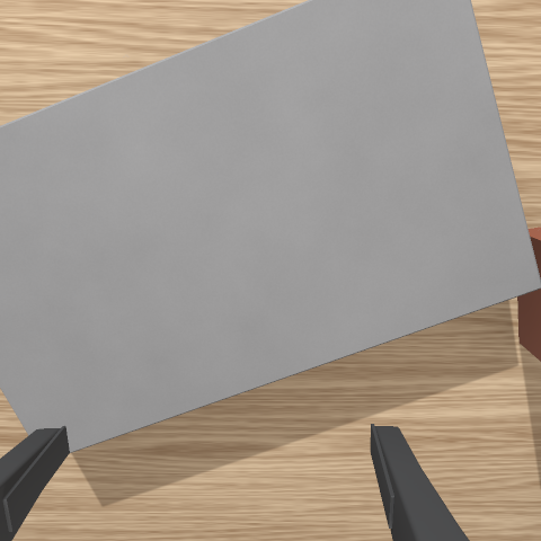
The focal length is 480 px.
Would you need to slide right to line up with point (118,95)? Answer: No.
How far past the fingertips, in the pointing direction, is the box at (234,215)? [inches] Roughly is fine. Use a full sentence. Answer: Projected onto the approach axis, the distance from the fingertips to the box at (234,215) comes to 4 in.
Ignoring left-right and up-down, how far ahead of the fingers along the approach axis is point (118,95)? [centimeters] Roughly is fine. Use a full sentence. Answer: Moving straight along its axis, the tool tip reaches the level of point (118,95) after 10 cm.
